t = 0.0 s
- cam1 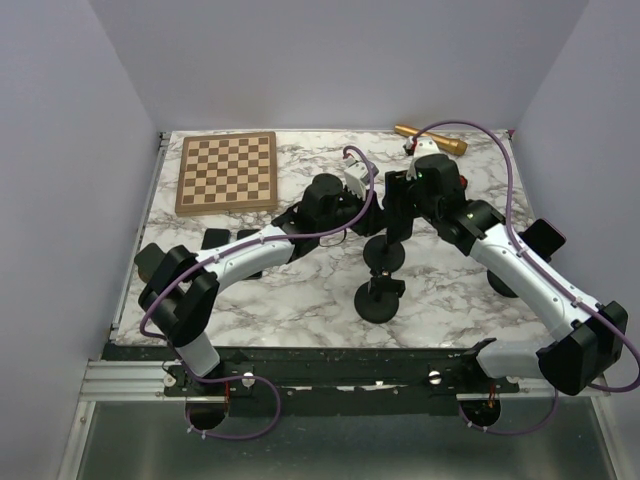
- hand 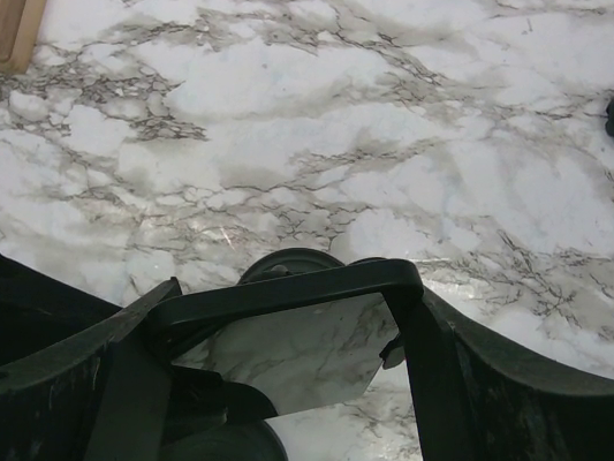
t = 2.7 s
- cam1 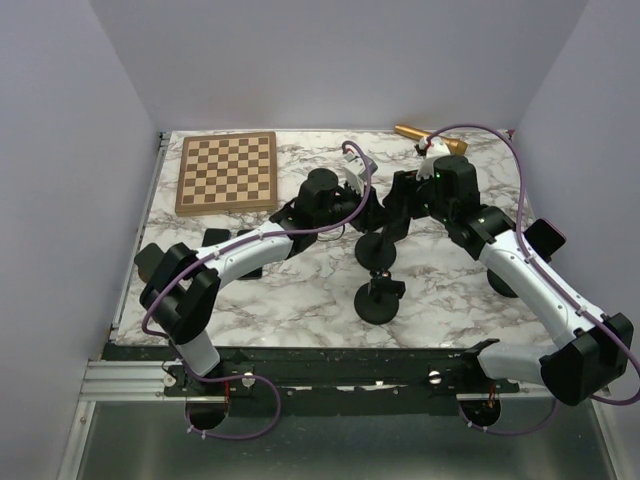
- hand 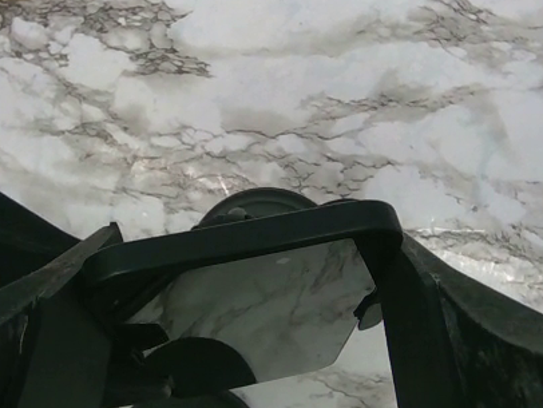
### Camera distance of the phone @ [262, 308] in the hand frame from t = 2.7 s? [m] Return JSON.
{"answer_m": 0.144}

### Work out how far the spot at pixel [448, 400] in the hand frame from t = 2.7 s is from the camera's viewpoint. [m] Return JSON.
{"answer_m": 0.088}

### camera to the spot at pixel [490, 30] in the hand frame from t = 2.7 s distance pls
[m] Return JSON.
{"answer_m": 0.367}

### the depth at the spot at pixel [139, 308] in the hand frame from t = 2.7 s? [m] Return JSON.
{"answer_m": 0.128}

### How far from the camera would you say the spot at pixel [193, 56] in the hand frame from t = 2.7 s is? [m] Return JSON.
{"answer_m": 0.402}

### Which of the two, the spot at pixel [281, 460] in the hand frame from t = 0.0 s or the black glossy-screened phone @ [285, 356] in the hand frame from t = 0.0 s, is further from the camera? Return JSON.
{"answer": "spot at pixel [281, 460] in the hand frame from t = 0.0 s"}

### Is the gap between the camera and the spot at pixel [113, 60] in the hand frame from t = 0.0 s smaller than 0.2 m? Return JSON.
{"answer": false}

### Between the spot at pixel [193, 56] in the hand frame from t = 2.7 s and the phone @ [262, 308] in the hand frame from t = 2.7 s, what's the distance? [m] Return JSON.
{"answer_m": 0.300}

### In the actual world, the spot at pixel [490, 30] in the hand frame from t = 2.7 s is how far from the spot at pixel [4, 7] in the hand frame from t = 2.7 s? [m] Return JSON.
{"answer_m": 0.394}

